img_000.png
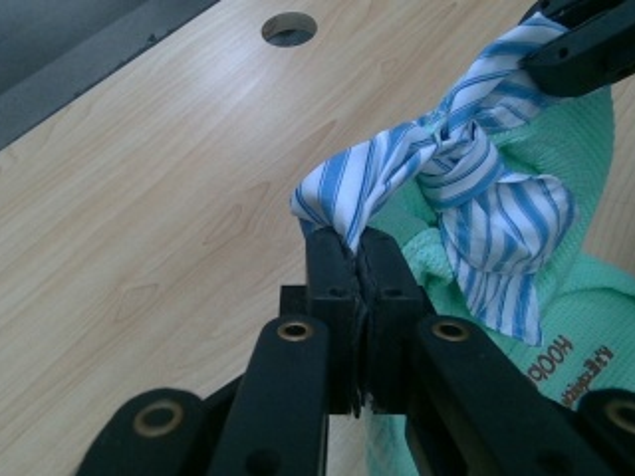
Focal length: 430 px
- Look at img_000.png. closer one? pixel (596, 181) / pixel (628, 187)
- pixel (596, 181)
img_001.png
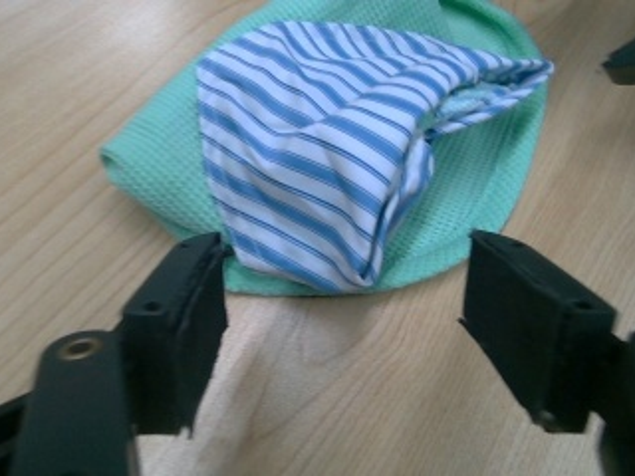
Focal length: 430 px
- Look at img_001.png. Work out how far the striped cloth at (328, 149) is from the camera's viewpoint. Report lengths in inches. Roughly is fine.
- about 5 inches
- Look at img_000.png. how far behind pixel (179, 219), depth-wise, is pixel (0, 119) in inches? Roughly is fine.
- about 33 inches
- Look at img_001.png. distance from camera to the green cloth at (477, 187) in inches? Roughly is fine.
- about 7 inches
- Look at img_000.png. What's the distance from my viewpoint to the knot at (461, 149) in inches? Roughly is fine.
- about 4 inches
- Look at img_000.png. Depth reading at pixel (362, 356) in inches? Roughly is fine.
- about 3 inches
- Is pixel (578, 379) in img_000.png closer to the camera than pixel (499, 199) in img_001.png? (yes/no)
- no
